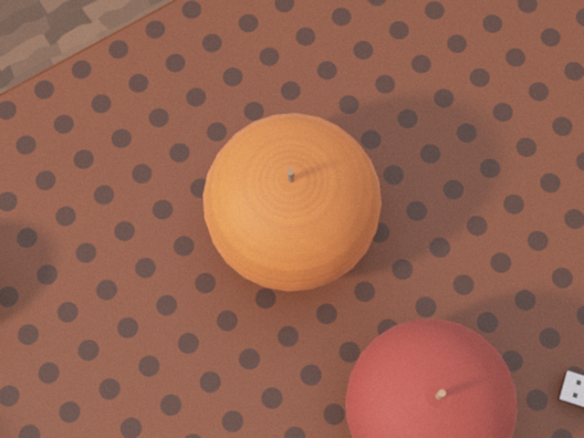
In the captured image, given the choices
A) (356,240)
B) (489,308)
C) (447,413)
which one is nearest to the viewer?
(447,413)

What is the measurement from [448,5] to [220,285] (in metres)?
0.159

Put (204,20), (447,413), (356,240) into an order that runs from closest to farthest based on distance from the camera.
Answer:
(447,413) → (356,240) → (204,20)

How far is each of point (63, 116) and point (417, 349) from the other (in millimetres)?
189

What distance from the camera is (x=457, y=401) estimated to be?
41.7cm

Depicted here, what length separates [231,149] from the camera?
448 mm

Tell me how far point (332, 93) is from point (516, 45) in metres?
0.083

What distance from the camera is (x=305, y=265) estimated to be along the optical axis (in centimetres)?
43.9

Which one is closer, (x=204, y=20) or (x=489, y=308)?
(x=489, y=308)

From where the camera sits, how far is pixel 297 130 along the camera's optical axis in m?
0.443

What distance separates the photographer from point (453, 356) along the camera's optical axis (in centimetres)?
42.4

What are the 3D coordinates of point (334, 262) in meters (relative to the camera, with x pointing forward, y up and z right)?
(0.443, -0.016, 0.016)

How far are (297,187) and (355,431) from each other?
93 millimetres

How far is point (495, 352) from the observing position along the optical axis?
438 millimetres

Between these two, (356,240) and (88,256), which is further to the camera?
(88,256)

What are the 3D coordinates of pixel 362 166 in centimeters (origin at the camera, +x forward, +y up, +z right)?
(44.6, 2.0, 2.7)

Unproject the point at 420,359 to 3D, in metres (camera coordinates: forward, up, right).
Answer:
(0.423, -0.050, 0.046)

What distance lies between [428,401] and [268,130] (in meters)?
0.117

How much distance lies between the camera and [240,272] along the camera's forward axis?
0.456 meters

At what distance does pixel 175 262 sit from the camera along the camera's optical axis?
49.2 centimetres

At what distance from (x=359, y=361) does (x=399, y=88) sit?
130mm

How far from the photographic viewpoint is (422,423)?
41.6 centimetres

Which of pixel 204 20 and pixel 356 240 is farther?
pixel 204 20
